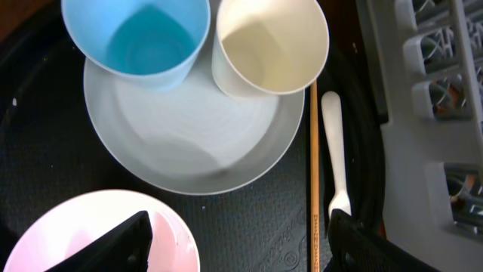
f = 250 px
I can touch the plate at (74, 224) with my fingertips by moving 12.3cm left, 6.4cm down and 6.1cm forward.
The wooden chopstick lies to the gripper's right.
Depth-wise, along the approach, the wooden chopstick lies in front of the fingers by 16.7cm.
